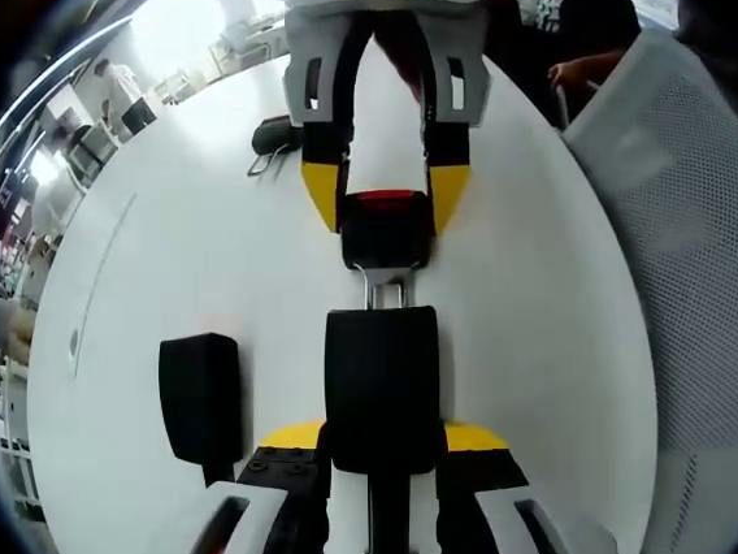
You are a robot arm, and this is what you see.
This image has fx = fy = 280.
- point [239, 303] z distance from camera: 165mm.
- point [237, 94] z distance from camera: 376mm.
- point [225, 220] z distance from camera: 205mm.
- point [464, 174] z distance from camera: 132mm.
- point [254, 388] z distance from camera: 139mm.
